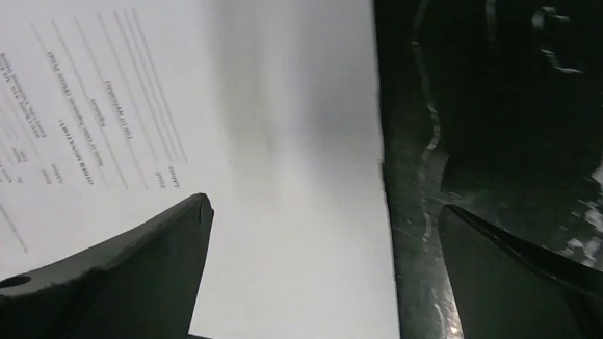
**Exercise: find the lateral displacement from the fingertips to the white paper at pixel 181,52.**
left by 56 mm

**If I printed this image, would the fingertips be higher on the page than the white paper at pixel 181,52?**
no

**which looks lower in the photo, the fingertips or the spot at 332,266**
the spot at 332,266

